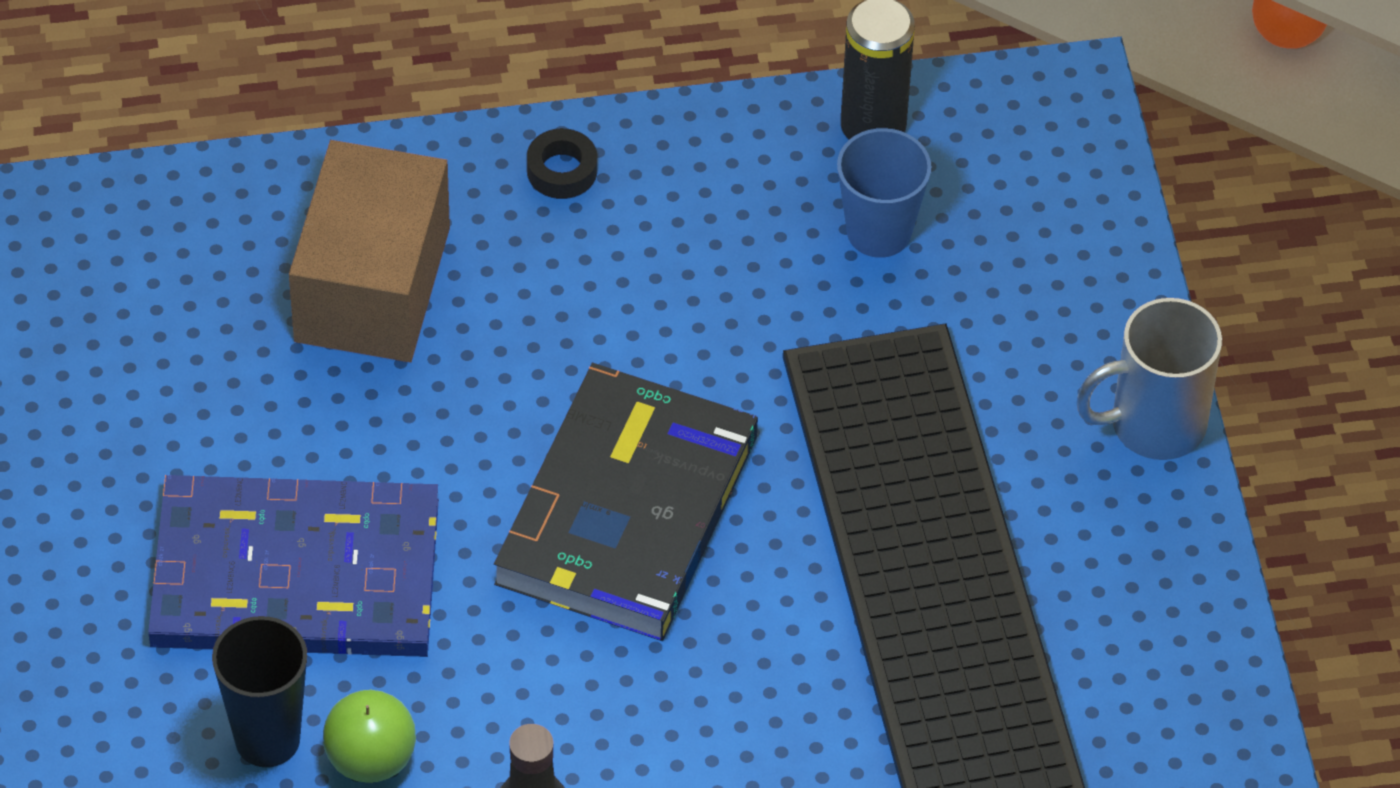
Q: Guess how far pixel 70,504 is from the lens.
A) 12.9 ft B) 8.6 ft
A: A
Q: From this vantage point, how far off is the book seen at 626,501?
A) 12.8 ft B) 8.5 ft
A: A
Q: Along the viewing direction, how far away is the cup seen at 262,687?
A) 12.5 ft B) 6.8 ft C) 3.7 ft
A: A
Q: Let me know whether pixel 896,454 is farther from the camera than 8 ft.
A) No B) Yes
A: B
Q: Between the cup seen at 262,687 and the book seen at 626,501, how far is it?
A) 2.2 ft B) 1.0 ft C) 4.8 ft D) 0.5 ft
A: B
